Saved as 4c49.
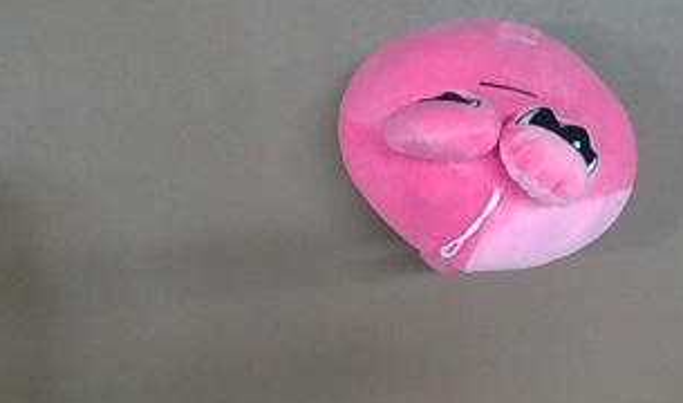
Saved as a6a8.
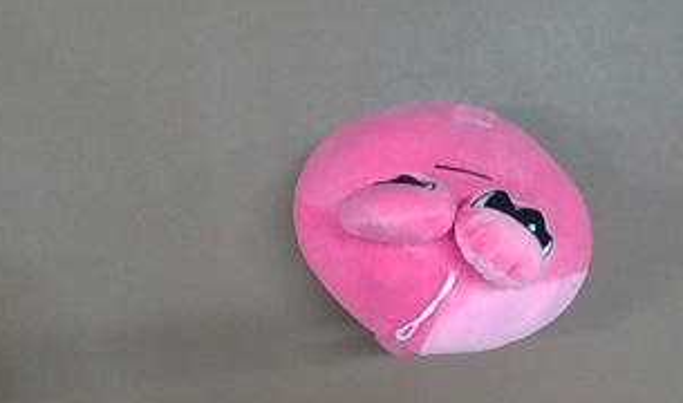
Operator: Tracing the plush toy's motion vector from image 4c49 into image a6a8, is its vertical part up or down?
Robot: Down.
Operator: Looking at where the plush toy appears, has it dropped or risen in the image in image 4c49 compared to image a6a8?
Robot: Risen.
